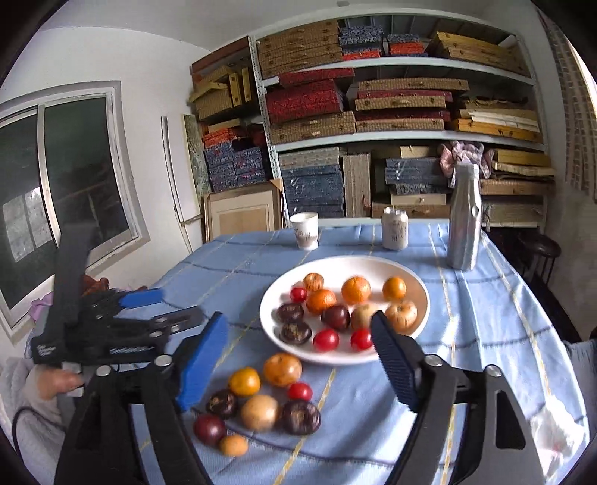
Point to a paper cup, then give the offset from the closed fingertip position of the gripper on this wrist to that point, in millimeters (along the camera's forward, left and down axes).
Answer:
[304,230], offset (450, -11, -97)

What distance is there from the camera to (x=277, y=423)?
7.75 inches

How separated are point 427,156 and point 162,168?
174.3cm

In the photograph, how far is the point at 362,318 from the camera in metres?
0.28

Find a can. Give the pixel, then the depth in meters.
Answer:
(394, 228), 0.490 meters

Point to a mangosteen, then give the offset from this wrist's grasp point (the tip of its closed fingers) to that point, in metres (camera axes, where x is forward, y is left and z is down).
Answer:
(300, 415), offset (0.059, 0.001, 0.124)

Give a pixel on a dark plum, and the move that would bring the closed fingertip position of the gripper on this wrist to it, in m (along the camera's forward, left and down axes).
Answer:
(210, 428), offset (0.039, 0.091, 0.138)

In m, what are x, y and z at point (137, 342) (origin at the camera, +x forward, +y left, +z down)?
(0.122, 0.112, 0.061)

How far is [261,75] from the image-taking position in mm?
1164

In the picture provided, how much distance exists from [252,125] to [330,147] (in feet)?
2.78

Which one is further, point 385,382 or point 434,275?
point 434,275

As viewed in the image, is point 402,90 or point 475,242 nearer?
point 475,242

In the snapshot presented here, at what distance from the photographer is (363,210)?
4.644ft

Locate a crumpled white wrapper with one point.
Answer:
(556, 428)

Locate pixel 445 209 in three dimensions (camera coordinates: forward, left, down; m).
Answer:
(1.170, -0.877, -0.271)

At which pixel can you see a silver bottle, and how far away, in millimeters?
[464, 220], 354 millimeters

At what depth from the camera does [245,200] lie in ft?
4.94

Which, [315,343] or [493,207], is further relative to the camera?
[493,207]

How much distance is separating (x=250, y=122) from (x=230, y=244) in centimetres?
149.8

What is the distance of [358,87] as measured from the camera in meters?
1.10

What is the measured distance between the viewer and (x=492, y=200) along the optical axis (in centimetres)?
96.2

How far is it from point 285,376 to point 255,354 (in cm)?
8.5

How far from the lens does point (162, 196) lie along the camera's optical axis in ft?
4.42
